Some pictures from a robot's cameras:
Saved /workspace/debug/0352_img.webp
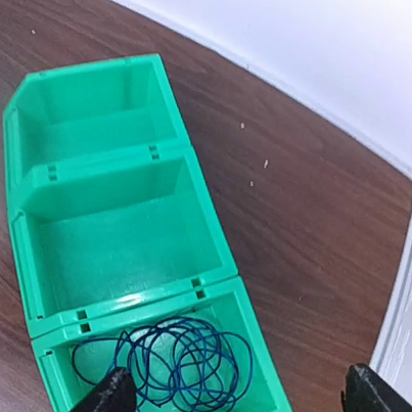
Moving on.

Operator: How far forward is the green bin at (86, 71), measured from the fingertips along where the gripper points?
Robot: 0.271 metres
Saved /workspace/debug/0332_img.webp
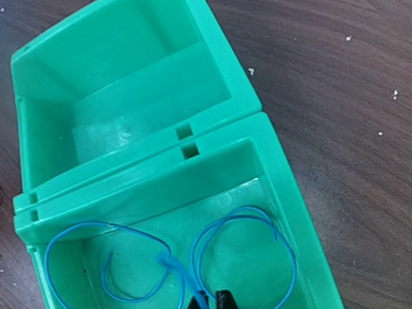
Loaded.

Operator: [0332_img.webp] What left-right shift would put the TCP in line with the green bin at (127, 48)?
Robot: left: 0.063 metres
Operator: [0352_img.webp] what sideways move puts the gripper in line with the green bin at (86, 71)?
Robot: left: 0.151 metres
